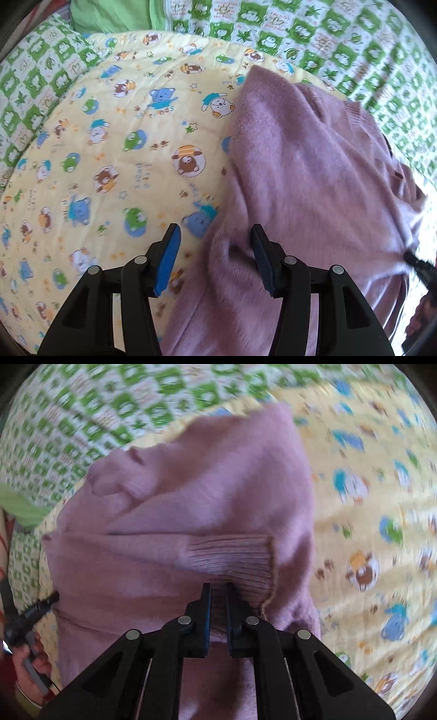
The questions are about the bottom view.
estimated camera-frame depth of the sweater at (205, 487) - 12 centimetres.
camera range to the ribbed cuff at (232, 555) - 11 centimetres.
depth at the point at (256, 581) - 11 centimetres.
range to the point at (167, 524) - 14 centimetres.
